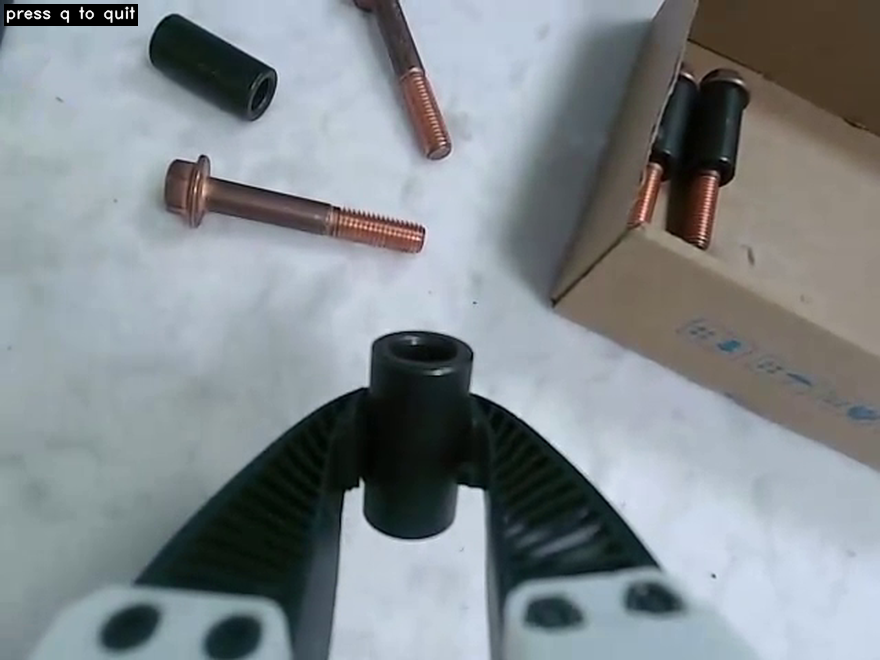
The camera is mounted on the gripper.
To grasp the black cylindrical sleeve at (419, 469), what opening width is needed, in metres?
Roughly 0.019 meters
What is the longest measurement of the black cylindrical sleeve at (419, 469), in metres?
Roughly 0.042 meters
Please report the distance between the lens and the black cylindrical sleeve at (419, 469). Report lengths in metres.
Roughly 0.121 meters
